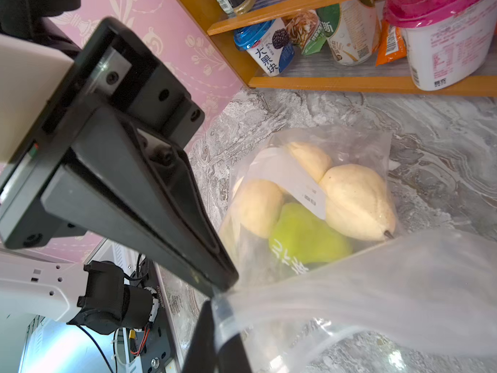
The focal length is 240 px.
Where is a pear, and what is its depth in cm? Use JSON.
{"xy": [361, 217], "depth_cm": 24.4}
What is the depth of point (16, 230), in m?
0.102
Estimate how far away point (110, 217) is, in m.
0.095
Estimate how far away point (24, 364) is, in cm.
71.2
